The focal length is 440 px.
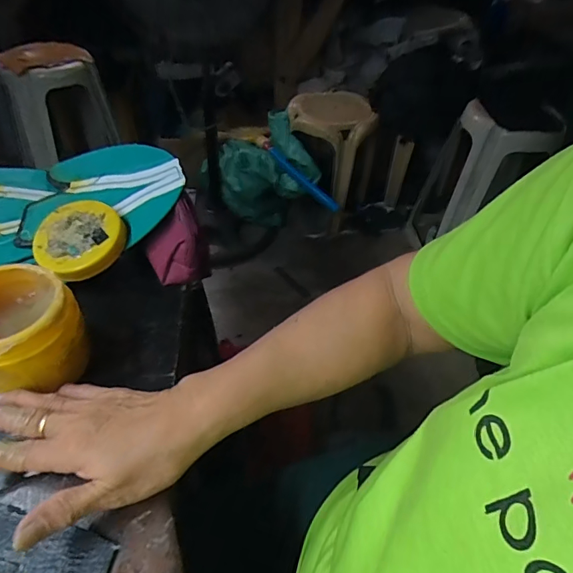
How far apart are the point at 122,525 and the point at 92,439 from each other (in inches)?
2.51

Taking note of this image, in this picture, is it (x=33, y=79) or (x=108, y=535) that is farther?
(x=33, y=79)

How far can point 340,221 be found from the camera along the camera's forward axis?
1.774m

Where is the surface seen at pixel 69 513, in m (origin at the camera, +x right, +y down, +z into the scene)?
(-0.134, 0.140, 0.273)

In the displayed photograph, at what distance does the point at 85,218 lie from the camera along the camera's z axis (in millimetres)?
472

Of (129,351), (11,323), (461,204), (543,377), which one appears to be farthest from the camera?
(461,204)

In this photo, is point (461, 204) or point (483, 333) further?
point (461, 204)

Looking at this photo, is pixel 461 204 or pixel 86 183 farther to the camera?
pixel 461 204

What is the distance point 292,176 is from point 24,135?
0.913 m

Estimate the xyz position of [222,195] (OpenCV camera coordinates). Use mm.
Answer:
(-249, -353, 1714)

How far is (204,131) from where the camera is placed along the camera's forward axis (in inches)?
61.99

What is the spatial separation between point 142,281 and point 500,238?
380mm

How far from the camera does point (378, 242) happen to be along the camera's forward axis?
1689 mm

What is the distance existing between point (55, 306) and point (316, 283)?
49.60 inches

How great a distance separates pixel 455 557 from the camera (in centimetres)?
19.7

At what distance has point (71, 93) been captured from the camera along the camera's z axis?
1668 mm

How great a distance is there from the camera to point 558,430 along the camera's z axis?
179 mm

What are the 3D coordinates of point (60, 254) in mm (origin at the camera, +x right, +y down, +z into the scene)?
(-233, -33, 457)

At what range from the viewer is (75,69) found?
154.2 centimetres

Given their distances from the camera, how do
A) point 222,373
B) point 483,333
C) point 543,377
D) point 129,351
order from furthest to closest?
1. point 129,351
2. point 222,373
3. point 483,333
4. point 543,377

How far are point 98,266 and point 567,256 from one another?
0.417 meters

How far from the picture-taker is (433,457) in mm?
238

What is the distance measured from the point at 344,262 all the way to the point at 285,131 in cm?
51.0
